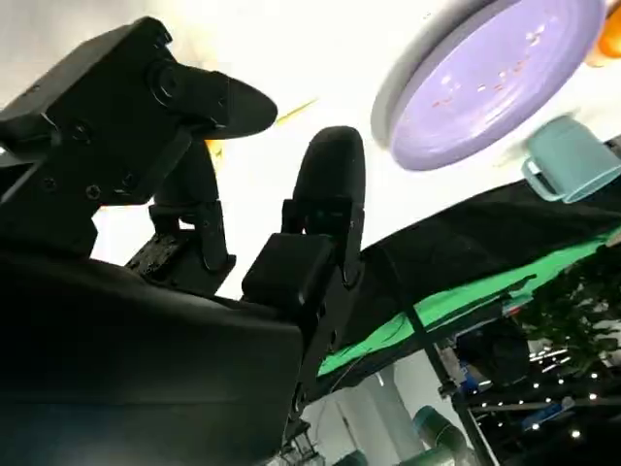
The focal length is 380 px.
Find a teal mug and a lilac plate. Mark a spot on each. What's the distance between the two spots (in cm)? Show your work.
Teal mug: at (572, 160), depth ≈ 47.3 cm
Lilac plate: at (543, 58), depth ≈ 34.5 cm
Gap in the image plane ≈ 13.4 cm
Depth gap = 47.3 - 34.5 = 12.8 cm
Straight-line distance = √(gap in the image plane² + depth gap²) = √(13.4² + 12.8²) = 18.5 cm
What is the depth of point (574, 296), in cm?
336.3
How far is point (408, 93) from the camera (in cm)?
29.4
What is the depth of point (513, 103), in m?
0.385
